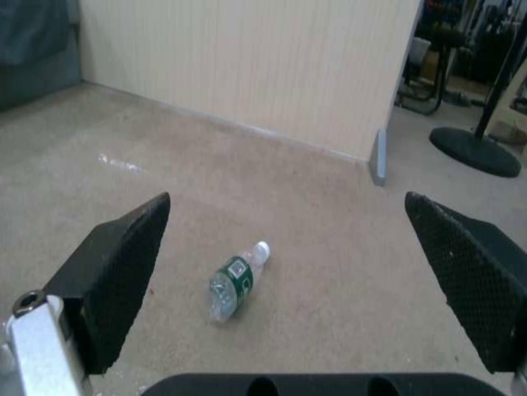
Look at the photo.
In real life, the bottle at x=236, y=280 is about 16.4 centimeters long.
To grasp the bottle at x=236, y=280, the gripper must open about 6.1 centimeters.
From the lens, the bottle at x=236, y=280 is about 43.5 centimeters away.
